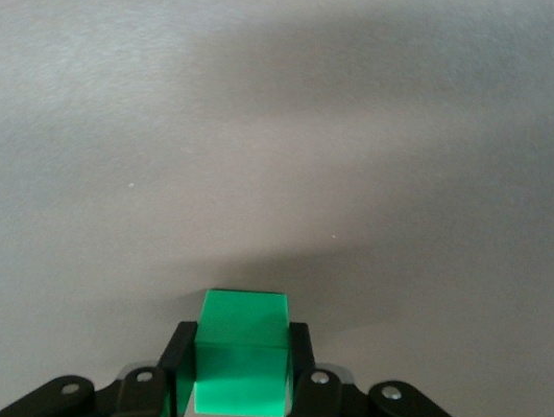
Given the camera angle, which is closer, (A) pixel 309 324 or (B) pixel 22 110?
(B) pixel 22 110

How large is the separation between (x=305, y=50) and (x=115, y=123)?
0.08m

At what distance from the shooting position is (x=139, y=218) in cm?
16.8

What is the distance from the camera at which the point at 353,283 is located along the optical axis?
0.579ft

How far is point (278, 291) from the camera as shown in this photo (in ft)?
0.58

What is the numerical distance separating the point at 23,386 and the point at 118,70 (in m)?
0.16

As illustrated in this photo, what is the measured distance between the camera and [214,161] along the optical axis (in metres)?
0.16

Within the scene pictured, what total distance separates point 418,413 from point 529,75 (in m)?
0.12

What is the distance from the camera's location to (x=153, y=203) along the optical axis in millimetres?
165

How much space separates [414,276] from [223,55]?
119 millimetres

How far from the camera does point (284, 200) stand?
164mm

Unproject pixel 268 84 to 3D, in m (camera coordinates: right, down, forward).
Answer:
(-0.003, -0.046, 0.149)

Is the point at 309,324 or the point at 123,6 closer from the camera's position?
the point at 123,6

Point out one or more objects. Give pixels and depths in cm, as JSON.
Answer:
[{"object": "green cube", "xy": [241, 357], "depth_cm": 14.8}]

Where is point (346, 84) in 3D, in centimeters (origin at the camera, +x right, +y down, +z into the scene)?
(2.6, -4.6, 14.9)

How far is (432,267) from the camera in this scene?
173 millimetres

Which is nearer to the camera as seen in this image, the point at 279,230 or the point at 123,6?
the point at 123,6

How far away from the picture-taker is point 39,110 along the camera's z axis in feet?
0.50
